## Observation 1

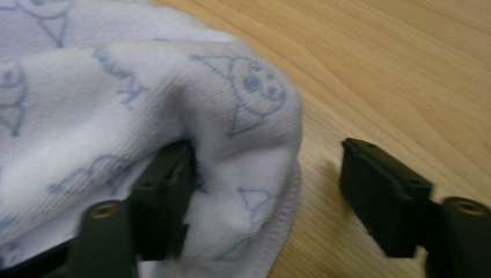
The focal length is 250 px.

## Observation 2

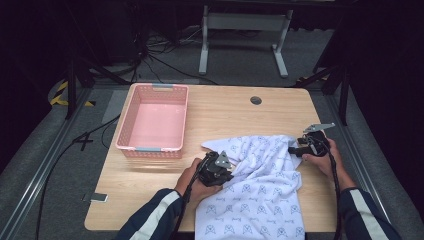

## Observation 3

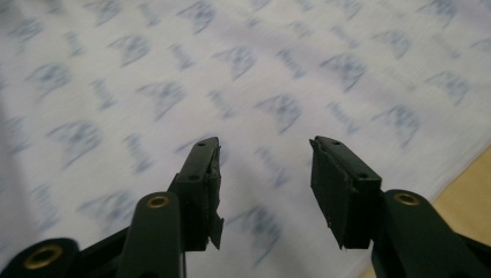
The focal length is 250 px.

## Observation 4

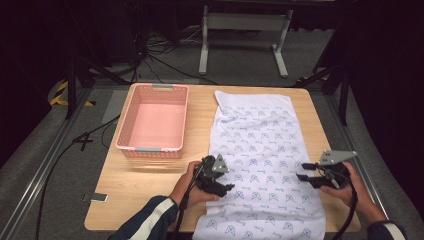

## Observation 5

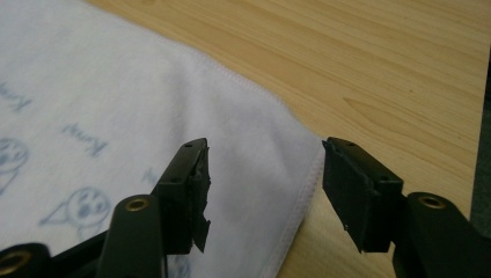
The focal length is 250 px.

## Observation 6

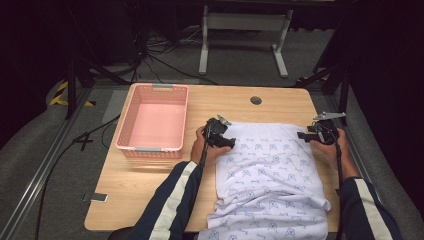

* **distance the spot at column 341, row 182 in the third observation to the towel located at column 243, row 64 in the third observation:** 150 mm
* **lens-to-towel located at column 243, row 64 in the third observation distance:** 205 mm
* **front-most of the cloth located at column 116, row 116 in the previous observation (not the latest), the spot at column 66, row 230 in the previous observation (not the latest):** the spot at column 66, row 230 in the previous observation (not the latest)
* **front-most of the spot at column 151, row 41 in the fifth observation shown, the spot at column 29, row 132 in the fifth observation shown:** the spot at column 29, row 132 in the fifth observation shown
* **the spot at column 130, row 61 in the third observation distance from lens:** 201 mm
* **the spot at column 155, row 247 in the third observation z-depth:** 55 mm
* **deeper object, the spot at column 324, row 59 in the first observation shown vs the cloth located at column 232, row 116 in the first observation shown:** the spot at column 324, row 59 in the first observation shown
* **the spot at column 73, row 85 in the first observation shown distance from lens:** 78 mm
